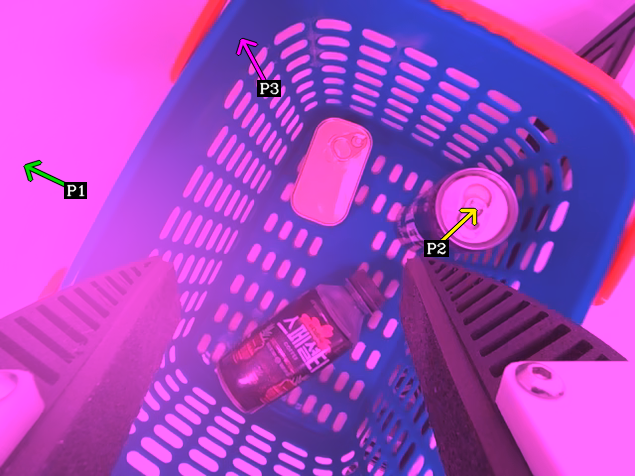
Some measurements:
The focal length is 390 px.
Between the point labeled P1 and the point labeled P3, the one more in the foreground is the point labeled P3.
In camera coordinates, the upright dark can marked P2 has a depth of 25.7cm.
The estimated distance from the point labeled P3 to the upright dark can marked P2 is 18.7cm.
